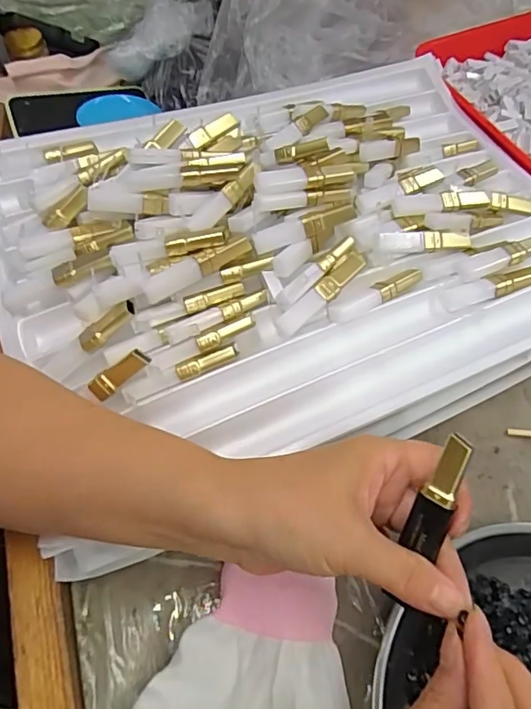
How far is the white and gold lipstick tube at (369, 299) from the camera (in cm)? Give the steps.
Opposite edges: (328, 316), (422, 275)
Actual span ≈ 7.0 cm
Apparent span = √((422 - 328)² + (316 - 275)²) = 103 px
Focal length ≈ 540 px
Depth = focal length · actual span / apparent span = 540 · 7.0 / 103 = 36.7 cm
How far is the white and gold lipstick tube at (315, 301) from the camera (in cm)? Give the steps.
Opposite edges: (278, 334), (363, 255)
Actual span ≈ 7.7 cm
Apparent span = √((363 - 278)² + (334 - 255)²) = 116 px
Depth = focal length · actual span / apparent span = 540 · 7.7 / 116 = 35.8 cm
